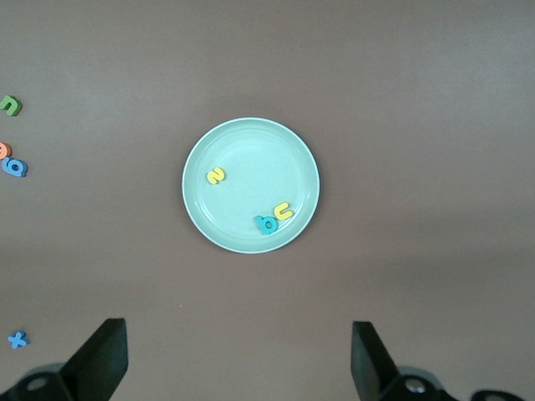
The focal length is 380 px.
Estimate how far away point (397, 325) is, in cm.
60.7
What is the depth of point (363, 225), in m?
0.586
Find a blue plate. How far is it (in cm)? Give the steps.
Location: (267, 164)
Endpoints: (183, 185), (319, 185)
Span in the image = 319 - 183 = 136 px
True span ≈ 19.9 cm
Depth = focal length × true span / span in the image = 380 × 19.9 / 136 = 55.6 cm
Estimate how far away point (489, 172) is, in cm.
57.3
